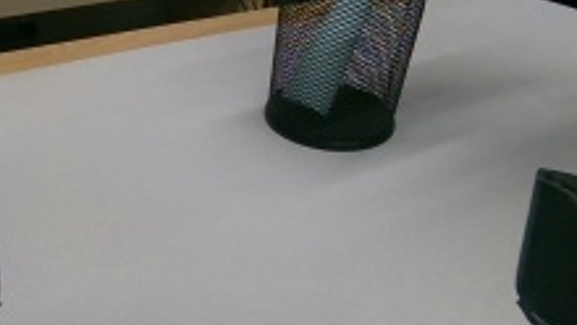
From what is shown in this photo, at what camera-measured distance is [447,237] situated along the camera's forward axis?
288 millimetres

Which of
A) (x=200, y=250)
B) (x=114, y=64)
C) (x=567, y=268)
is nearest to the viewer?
(x=567, y=268)

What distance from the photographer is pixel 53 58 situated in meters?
0.46

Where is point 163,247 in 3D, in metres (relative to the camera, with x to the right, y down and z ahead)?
(-0.057, 0.039, 0.256)

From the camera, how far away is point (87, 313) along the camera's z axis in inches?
8.57

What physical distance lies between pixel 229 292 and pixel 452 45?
0.36 meters

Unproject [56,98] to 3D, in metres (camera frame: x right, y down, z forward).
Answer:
(-0.158, -0.044, 0.369)

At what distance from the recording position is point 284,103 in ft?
1.15

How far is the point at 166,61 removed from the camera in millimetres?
437

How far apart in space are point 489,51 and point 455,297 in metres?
0.32

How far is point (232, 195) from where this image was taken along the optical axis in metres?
0.30

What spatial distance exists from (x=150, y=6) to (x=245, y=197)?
161.6cm

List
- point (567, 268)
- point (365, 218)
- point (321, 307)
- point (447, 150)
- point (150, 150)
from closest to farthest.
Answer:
point (567, 268) → point (321, 307) → point (365, 218) → point (150, 150) → point (447, 150)

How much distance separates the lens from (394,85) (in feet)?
1.12

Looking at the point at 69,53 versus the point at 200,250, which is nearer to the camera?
the point at 200,250

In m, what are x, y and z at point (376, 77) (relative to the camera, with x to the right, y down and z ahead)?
(0.047, -0.047, 0.329)

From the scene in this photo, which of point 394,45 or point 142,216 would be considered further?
point 394,45

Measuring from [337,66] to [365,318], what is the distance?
14.5cm

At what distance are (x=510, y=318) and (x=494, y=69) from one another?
0.907ft

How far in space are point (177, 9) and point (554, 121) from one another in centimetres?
159.6

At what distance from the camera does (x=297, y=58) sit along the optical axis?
33.2 cm

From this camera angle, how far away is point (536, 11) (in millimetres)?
623
